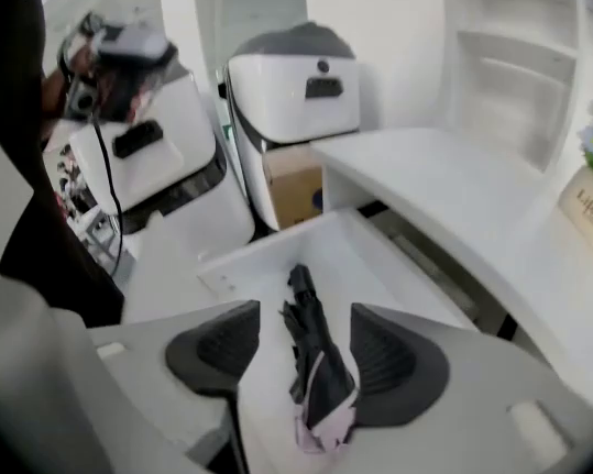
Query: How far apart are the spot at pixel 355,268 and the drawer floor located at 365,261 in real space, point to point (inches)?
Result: Roughly 0.9 inches.
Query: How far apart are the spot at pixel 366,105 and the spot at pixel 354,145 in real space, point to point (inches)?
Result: Roughly 31.0 inches.
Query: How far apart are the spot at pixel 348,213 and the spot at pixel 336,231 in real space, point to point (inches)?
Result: Roughly 1.6 inches.
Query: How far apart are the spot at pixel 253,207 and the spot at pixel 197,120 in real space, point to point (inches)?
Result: Roughly 18.0 inches.
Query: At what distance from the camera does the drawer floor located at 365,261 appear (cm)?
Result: 29.2 centimetres or so.
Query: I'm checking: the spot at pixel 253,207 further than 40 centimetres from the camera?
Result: yes
